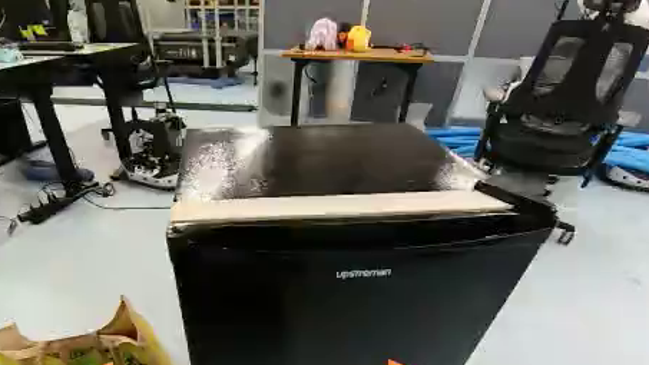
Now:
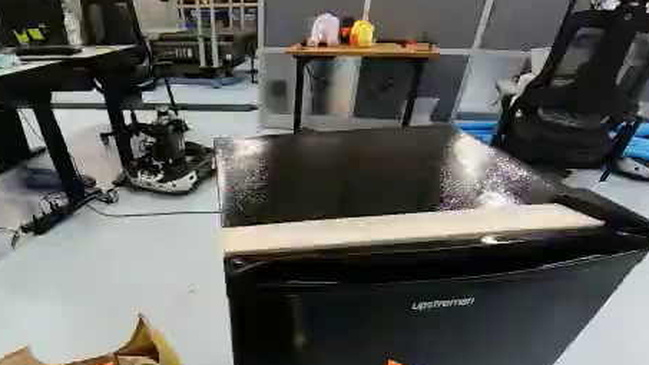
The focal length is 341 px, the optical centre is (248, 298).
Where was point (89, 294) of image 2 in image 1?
[81, 281]
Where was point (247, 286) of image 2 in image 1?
[187, 252]
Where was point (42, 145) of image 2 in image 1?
[43, 138]
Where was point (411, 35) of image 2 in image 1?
[408, 41]
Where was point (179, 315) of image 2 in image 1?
[166, 304]
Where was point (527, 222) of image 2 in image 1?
[444, 204]
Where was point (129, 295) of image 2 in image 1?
[119, 284]
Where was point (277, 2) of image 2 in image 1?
[277, 5]
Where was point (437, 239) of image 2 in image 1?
[359, 216]
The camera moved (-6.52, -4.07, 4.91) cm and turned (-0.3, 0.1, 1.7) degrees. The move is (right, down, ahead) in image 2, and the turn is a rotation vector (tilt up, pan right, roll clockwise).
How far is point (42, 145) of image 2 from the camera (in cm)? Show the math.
Same point in image 1: (43, 138)
Lens distortion: small
Corrected for the turn = (43, 138) rotated by (0.3, -0.1, -1.7) degrees = (37, 142)
Shift in x = 37 - 42 = -5 px, too small to triangulate
Estimated depth ≈ 300.2 cm
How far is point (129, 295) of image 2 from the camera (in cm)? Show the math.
Same point in image 1: (119, 284)
Lens distortion: small
Corrected for the turn = (119, 284) rotated by (0.3, -0.1, -1.7) degrees = (118, 286)
Shift in x = 118 - 129 = -11 px
Pixels from centre = 118 - 248 = -130 px
Depth = (focal length × move right - pixels from centre × move ahead) / shift = (341 × (-6.52) - (-130) × 4.91) / (-11) = (-2223.32 - (-638.3)) / (-11) = -1585.02 / (-11) = 144.1 cm
